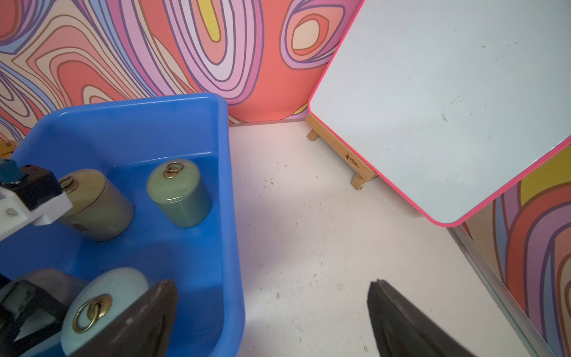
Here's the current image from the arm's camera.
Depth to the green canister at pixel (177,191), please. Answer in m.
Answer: Roughly 0.298 m
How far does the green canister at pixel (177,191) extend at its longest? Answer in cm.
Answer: Roughly 11.1 cm
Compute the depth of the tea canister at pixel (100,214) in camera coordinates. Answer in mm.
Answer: Roughly 303 mm
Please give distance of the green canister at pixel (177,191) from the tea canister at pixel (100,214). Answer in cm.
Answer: Roughly 12.5 cm
